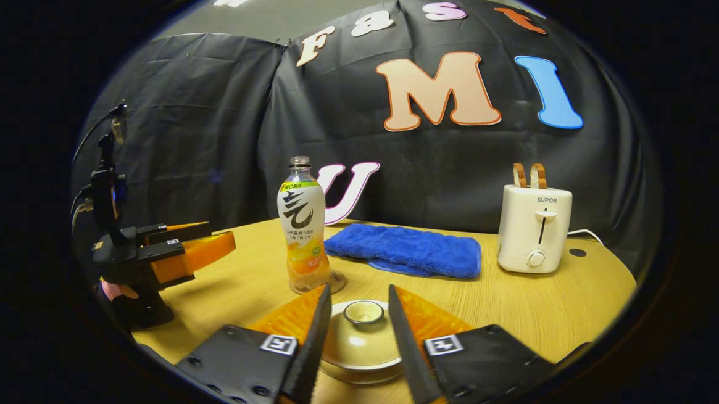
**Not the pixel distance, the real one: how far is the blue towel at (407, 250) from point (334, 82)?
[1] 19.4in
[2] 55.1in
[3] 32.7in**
[3]

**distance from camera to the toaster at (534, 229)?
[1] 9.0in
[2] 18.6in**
[1]

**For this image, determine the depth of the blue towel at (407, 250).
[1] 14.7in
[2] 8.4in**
[1]

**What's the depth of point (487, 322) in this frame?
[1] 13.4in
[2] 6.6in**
[2]

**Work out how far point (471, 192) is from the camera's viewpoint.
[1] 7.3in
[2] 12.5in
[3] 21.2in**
[3]

